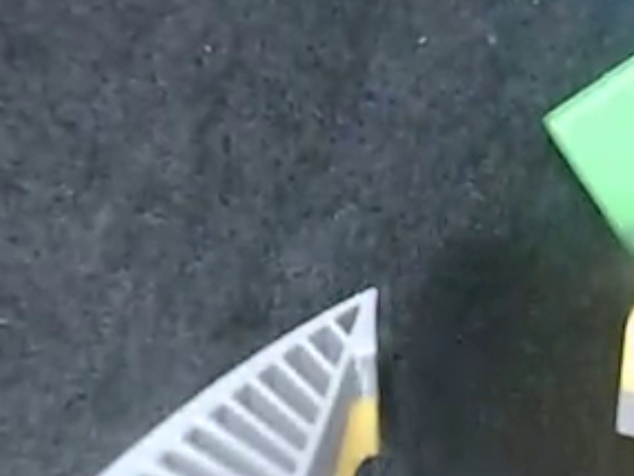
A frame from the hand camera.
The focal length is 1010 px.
Query: I need to know if the surface at (374, 470) is closer than 20 centimetres to the camera. Reply YES or NO.
Result: YES
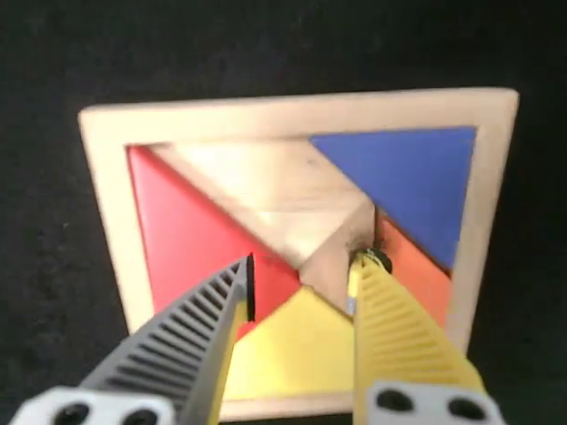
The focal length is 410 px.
Query: I need to know if the blue triangle at pixel (409, 176) is closer than 20 centimetres to the camera. Reply YES or NO.
Result: YES
